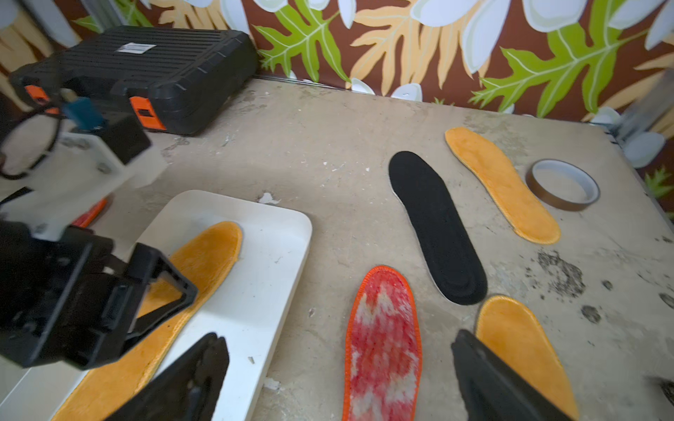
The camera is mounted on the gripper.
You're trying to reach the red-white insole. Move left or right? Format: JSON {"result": "right"}
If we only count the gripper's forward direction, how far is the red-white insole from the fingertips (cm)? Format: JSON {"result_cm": 9.5}
